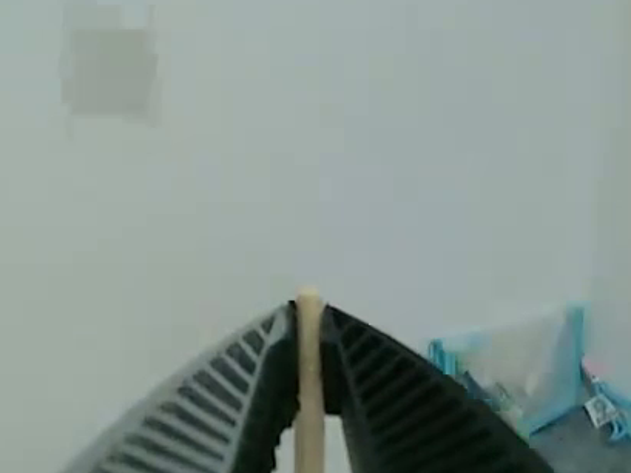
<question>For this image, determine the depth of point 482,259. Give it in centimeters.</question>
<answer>approx. 67.1 cm</answer>
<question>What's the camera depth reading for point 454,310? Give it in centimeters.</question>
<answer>approx. 66.7 cm</answer>
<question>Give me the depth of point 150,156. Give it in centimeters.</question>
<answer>approx. 46.5 cm</answer>
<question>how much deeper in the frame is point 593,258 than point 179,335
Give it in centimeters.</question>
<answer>approx. 21.5 cm</answer>
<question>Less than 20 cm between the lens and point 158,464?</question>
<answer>yes</answer>
